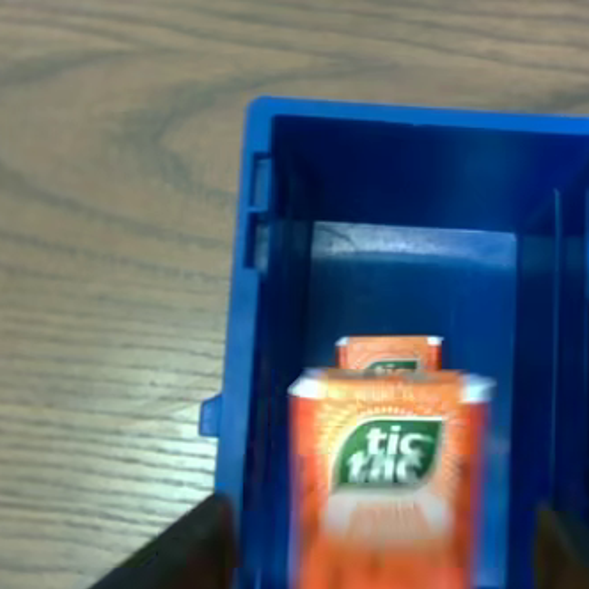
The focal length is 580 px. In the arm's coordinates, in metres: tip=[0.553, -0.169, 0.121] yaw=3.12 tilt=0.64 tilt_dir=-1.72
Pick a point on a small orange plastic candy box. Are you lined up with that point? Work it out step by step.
Small orange plastic candy box: at (389, 488)
Going straight down, the gripper lands at: (371, 518)
Gap right in the image ≈ 0.003 m
Gap up in the image ≈ 0.006 m
Image right, in the arm's axes = (cos(yaw), sin(yaw)) = (cos(3.12), sin(3.12)) = (-1.000, 0.022)
Image up, in the arm's axes = (-sin(yaw), cos(yaw)) = (-0.022, -1.000)
Move = gap right * image right + gap up * image up = 0.003 * (-1.000, 0.022) + 0.006 * (-0.022, -1.000) = (-0.003, -0.006) m
Goal = tip + move = (0.553, -0.169) + (-0.003, -0.006) = (0.550, -0.175) m
Distance to move = sqrt((-0.003)^2 + (-0.006)^2) = 0.007 m
Lined up (within 0.02 m)? 0.007 < 0.02, so yes
